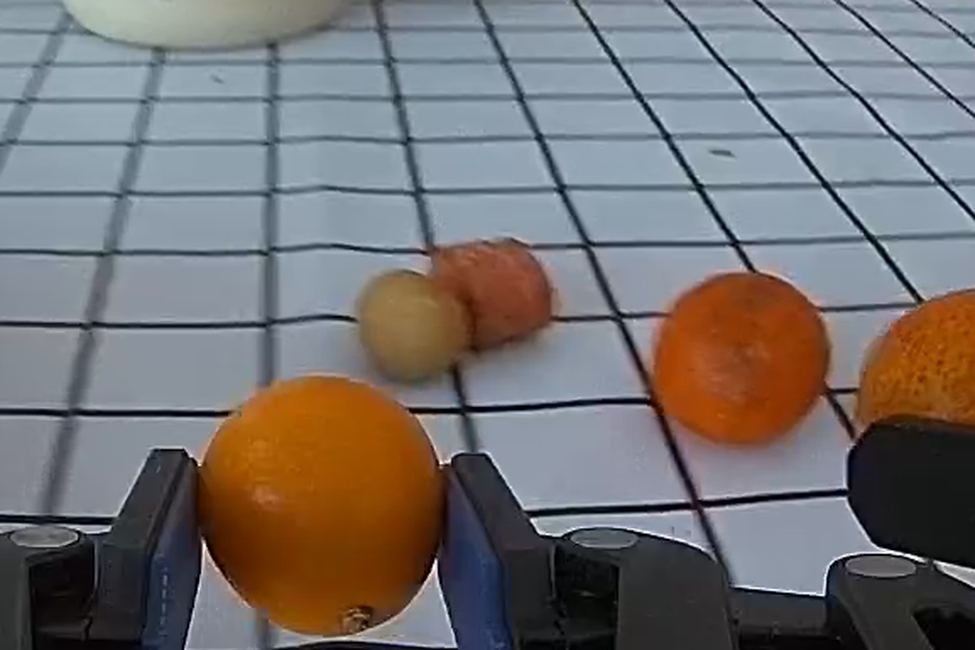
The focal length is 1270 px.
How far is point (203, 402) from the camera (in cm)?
30.5
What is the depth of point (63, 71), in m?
0.513
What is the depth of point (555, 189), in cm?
41.3
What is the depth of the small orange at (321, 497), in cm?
14.8
